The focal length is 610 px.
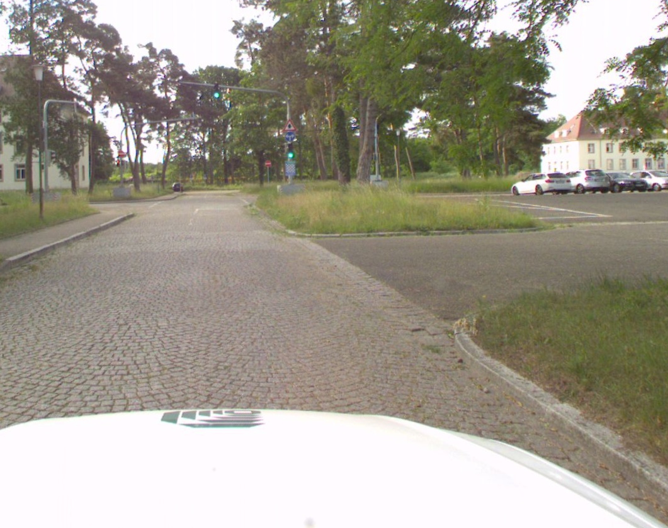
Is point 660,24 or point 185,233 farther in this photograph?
point 185,233

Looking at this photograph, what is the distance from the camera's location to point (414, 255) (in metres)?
12.1

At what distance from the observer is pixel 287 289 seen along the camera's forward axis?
8.58 meters

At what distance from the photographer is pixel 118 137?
173ft

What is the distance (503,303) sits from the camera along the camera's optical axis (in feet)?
22.9

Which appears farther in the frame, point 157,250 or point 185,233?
point 185,233

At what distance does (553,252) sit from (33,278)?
924 cm

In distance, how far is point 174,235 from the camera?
1636 cm

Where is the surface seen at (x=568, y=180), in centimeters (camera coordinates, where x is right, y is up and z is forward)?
(1381, 537, 4136)

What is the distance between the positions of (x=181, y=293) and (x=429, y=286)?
3.43 meters

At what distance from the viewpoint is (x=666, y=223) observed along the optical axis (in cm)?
1911

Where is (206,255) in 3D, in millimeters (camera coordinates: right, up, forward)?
(-2612, 168, 12056)

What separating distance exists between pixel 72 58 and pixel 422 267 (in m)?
44.2

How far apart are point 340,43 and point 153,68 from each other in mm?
73141

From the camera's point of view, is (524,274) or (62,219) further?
(62,219)

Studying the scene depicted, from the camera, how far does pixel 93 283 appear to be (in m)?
8.75

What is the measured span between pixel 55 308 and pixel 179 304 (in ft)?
4.95

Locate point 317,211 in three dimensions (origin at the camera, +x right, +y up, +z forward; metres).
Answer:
(-0.70, 1.71, 20.05)

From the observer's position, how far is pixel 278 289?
862 cm

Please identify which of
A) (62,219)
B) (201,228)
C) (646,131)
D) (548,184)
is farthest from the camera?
(548,184)

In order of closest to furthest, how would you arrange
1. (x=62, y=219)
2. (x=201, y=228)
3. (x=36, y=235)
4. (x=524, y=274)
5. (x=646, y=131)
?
1. (x=646, y=131)
2. (x=524, y=274)
3. (x=36, y=235)
4. (x=201, y=228)
5. (x=62, y=219)

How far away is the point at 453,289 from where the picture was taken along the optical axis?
887 centimetres

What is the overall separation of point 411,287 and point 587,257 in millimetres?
4161
